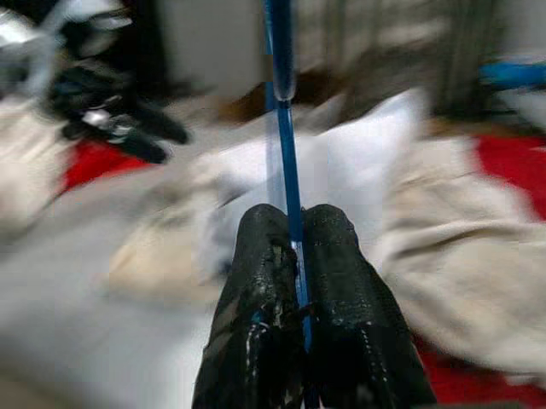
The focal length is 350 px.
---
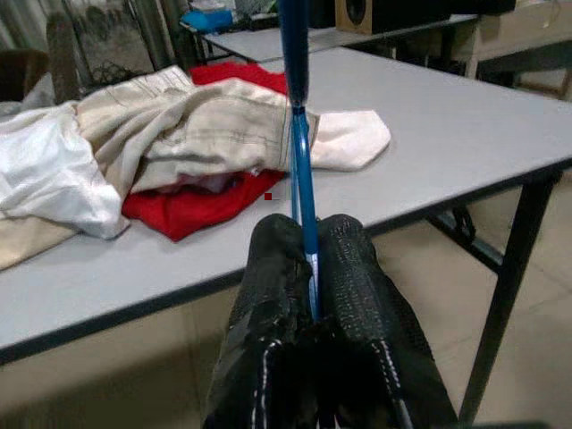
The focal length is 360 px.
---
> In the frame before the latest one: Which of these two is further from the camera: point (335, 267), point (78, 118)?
Point (78, 118)
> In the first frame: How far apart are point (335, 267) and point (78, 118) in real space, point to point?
0.289 metres
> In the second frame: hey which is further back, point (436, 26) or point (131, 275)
Point (436, 26)
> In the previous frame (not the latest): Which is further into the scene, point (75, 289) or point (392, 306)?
Point (75, 289)
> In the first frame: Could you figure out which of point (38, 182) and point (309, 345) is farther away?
Point (38, 182)
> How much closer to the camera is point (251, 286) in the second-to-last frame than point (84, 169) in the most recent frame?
0.255 metres
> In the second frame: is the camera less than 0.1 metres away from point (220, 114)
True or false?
False
